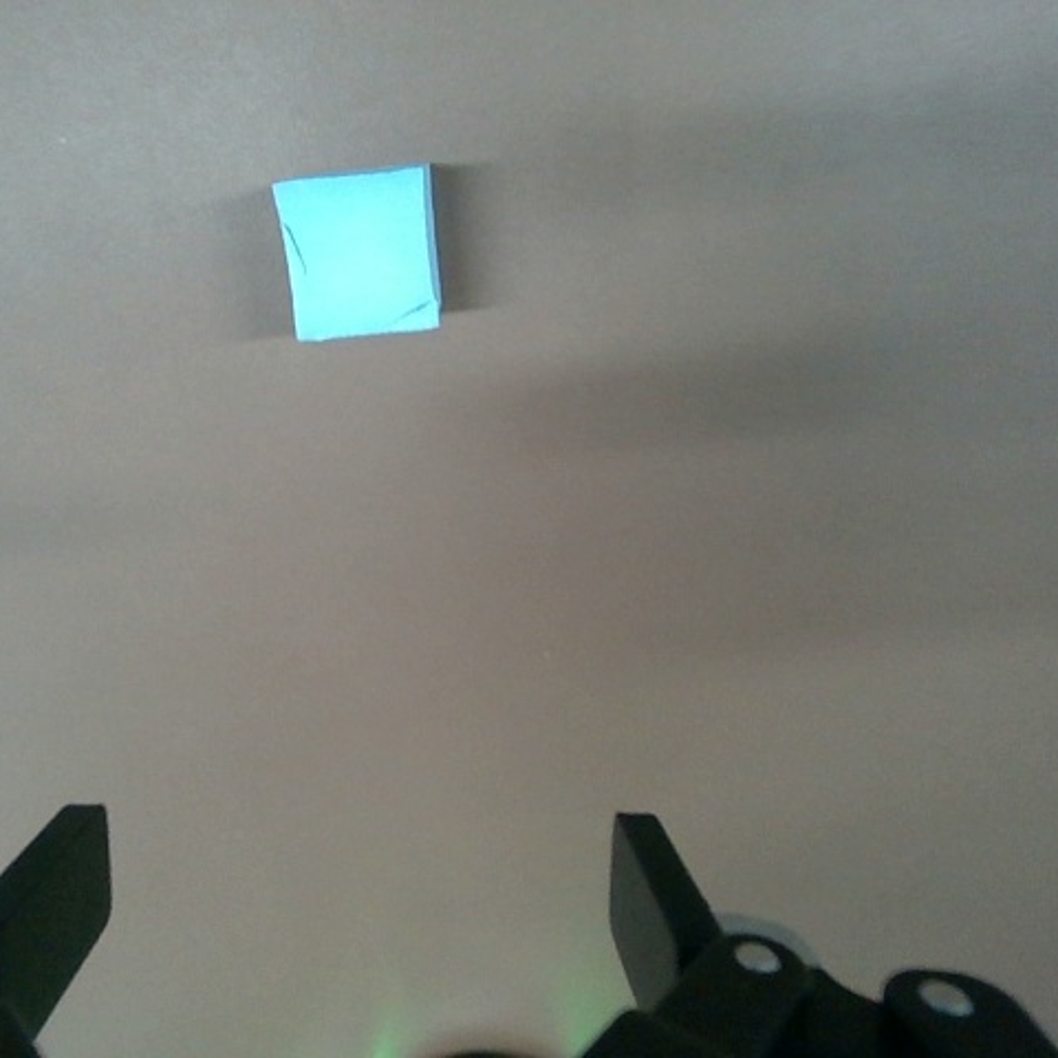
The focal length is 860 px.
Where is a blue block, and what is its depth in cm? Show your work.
Pixel: (355, 230)
Opposite edges: (351, 175), (368, 332)
Span in pixels = √((368 - 351)² + (332 - 175)²) = 158 px
Actual span ≈ 6.0 cm
Depth = focal length × actual span / span in pixels = 860 × 6.0 / 158 = 32.7 cm
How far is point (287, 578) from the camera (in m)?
0.460
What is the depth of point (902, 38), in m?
0.342
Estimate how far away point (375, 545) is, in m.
0.449
